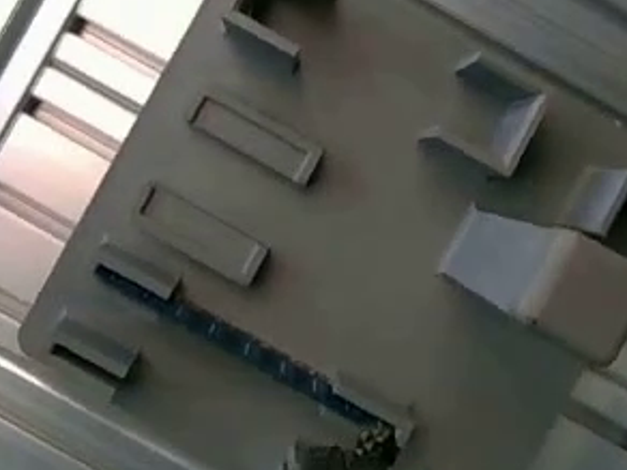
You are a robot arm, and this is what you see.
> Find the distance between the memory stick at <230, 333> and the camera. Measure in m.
0.354 metres
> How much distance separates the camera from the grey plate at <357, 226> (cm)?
36.2 centimetres
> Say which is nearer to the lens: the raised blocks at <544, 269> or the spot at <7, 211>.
The raised blocks at <544, 269>
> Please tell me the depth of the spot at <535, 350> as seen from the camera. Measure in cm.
37.3 centimetres
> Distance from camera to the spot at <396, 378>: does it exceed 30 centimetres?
Yes
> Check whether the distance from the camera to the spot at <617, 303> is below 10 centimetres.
No
